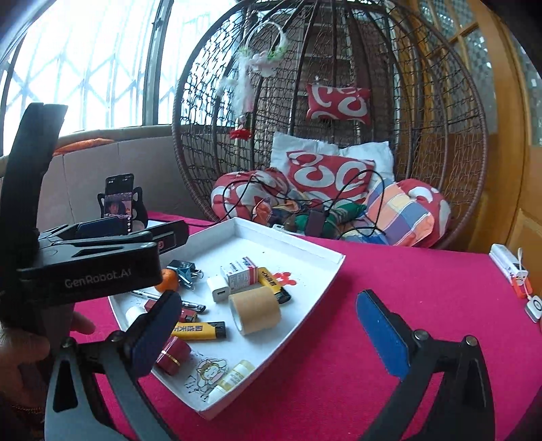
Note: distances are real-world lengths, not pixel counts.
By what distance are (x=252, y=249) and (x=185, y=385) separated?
0.915ft

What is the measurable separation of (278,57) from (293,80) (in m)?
0.380

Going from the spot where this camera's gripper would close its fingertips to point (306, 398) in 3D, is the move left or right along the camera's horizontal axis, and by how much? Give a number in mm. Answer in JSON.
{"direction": "right", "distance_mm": 35}

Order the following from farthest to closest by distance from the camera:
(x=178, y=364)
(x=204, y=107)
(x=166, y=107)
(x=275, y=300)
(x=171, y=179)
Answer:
(x=166, y=107)
(x=171, y=179)
(x=204, y=107)
(x=275, y=300)
(x=178, y=364)

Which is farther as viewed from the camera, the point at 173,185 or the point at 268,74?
the point at 173,185

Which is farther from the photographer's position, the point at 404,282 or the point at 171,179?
the point at 171,179

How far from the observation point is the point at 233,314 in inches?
9.31

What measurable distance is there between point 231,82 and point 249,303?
0.722 metres

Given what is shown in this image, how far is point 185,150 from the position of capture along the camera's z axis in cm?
54.6

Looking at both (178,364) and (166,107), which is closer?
(178,364)

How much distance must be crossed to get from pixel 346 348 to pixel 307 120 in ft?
3.288

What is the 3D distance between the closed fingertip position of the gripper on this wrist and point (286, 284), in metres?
0.193

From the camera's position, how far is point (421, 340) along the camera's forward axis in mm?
60

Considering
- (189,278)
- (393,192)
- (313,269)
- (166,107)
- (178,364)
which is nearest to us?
(178,364)

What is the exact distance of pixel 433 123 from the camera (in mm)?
553

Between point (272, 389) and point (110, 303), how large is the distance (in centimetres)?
21.6

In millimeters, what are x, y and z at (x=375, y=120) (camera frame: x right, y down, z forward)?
(507, -516, 806)

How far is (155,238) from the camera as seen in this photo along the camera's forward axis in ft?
0.364

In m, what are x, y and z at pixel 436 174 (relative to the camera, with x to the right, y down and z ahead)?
(0.603, -0.197, 0.555)

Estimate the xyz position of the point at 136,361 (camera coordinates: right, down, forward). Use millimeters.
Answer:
(-52, 51, 57)

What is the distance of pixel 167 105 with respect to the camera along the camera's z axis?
857 millimetres

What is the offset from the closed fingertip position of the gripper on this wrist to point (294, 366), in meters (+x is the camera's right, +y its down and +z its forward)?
(0.027, 0.111, 0.060)

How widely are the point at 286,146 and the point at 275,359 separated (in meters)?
0.862

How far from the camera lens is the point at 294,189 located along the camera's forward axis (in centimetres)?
77.0

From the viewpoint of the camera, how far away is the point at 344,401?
0.143 metres

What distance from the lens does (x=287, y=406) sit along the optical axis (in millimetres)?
145

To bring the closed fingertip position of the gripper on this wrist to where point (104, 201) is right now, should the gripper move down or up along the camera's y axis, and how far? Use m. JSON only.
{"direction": "up", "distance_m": 0.096}
